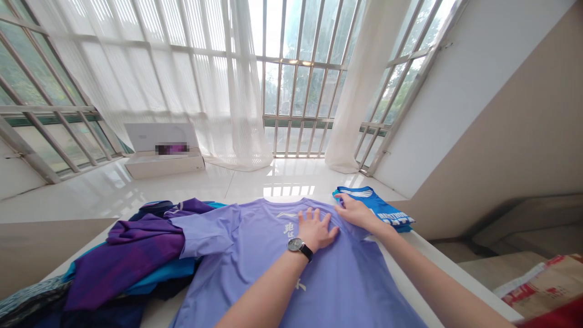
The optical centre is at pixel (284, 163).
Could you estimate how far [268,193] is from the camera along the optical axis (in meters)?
1.512

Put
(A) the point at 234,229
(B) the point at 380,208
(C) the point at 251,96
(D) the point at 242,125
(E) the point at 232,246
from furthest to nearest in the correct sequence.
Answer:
(D) the point at 242,125, (C) the point at 251,96, (B) the point at 380,208, (A) the point at 234,229, (E) the point at 232,246

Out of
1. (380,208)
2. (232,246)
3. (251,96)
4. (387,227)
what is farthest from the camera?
(251,96)

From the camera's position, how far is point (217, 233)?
34.4 cm

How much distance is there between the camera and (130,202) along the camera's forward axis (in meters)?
1.309

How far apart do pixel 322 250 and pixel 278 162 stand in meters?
0.965

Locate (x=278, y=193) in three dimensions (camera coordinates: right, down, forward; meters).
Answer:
(-0.060, 0.425, 1.512)

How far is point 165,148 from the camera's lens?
3.118 ft

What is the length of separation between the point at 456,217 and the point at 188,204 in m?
1.438

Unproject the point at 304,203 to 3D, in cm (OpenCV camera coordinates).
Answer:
(8.1, 20.5, 54.2)

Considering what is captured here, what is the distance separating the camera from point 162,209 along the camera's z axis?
44.2cm

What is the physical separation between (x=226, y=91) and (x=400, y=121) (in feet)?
3.279

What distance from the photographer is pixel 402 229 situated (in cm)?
44.9

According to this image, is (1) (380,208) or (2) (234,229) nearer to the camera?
(2) (234,229)

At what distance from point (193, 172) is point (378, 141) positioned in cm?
131.0

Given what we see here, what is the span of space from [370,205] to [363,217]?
214 mm

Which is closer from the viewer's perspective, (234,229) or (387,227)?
(387,227)

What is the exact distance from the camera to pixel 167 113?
0.899 meters

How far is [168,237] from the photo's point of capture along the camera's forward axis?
286mm

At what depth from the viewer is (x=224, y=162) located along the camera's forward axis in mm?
1044

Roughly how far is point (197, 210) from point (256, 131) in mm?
741

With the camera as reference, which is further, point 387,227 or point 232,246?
point 232,246

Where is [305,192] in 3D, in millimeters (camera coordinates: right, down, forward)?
(239, 428, 1561)
